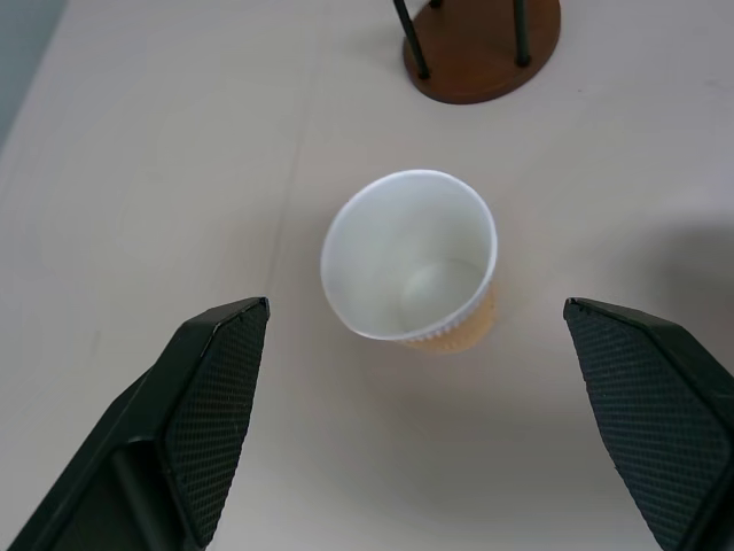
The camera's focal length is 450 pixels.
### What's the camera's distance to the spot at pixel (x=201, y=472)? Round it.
approx. 3 inches

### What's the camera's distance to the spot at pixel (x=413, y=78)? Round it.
approx. 12 inches

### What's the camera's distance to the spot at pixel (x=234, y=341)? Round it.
approx. 3 inches

